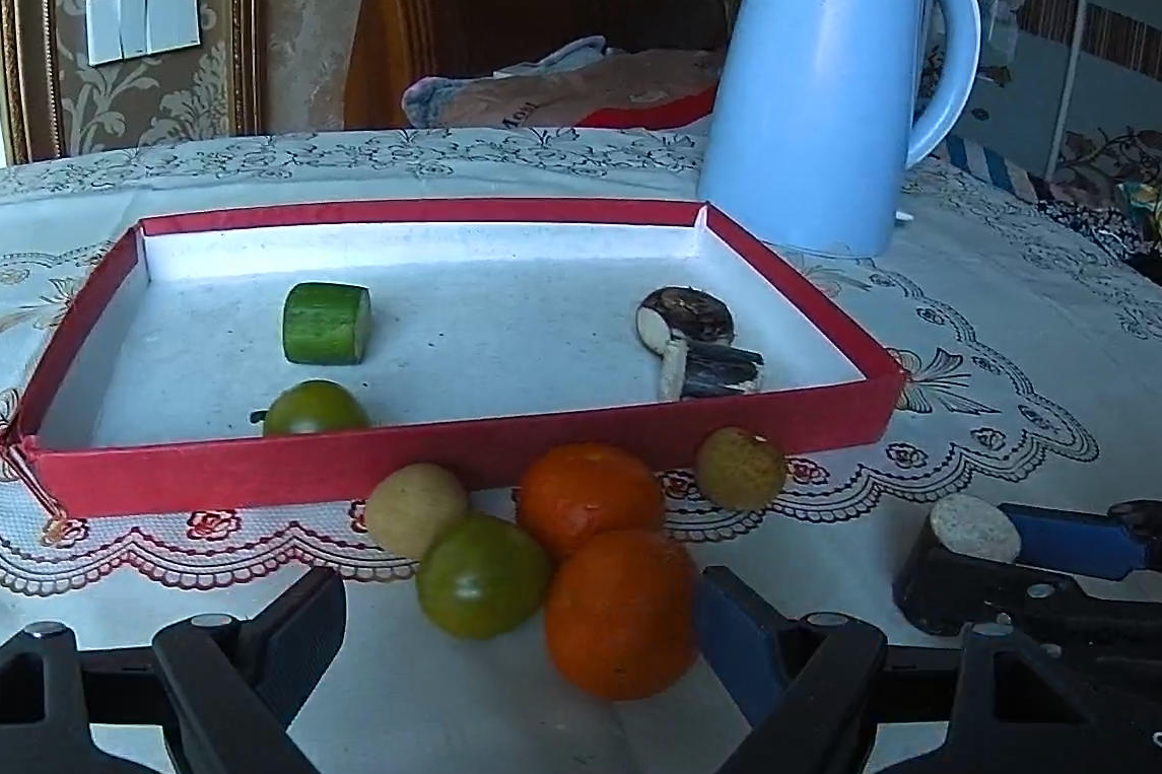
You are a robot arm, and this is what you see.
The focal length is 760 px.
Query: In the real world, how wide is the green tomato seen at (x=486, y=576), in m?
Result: roughly 0.034 m
